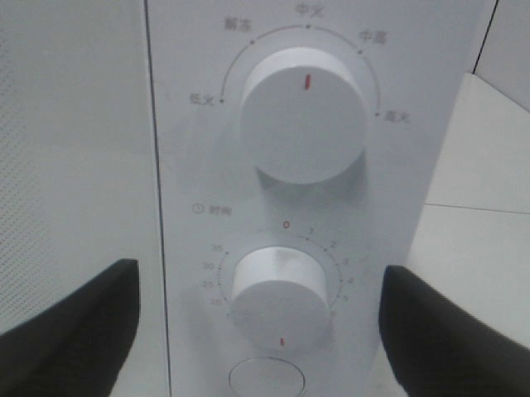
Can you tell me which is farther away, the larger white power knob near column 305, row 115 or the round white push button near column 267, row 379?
I think the round white push button.
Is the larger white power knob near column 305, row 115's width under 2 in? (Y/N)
Y
